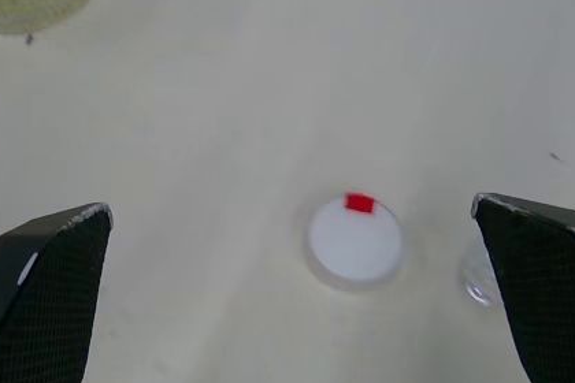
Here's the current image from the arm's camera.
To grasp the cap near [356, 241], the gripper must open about 3.6 cm.
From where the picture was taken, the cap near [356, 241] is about 20.7 cm away.
